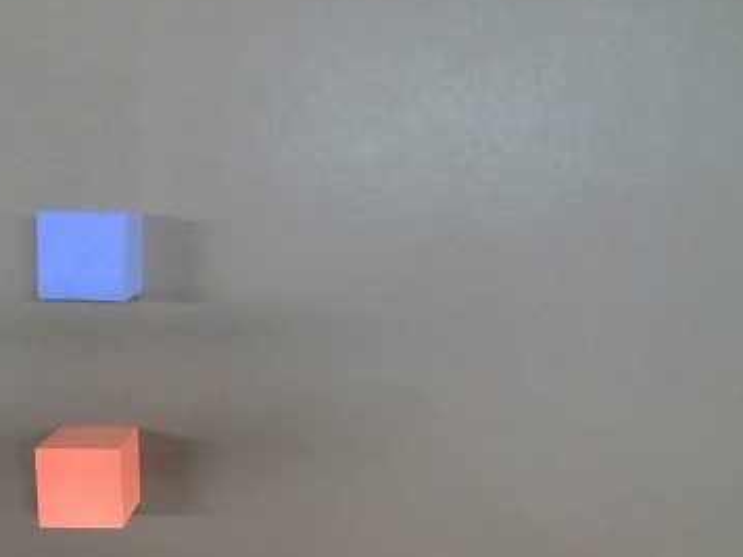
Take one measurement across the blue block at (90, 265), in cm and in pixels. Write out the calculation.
Physical size ≈ 6.0 cm
Edge pixels: (90, 211), (90, 299)
Apparent size = 299 - 211 = 88 px
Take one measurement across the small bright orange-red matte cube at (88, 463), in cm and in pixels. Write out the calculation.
Physical size ≈ 7.3 cm
Edge pixels: (88, 428), (88, 526)
Apparent size = 526 - 428 = 98 px
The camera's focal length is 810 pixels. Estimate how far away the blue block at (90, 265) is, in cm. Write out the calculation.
Depth = focal length · physical size / apparent size = 810 · 6.0 / 88 = 55.2 cm
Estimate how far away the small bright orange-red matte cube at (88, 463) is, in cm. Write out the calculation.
Depth = focal length · physical size / apparent size = 810 · 7.3 / 98 = 60.3 cm
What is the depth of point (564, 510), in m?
0.640
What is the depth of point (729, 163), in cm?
59.0
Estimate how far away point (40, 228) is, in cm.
55.0
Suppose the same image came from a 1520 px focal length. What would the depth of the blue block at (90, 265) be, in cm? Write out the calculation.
Depth = focal length · physical size / apparent size = 1520 · 6.0 / 88 = 103.6 cm
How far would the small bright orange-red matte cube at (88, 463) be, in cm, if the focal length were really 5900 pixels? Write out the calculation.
Depth = focal length · physical size / apparent size = 5900 · 7.3 / 98 = 439.5 cm
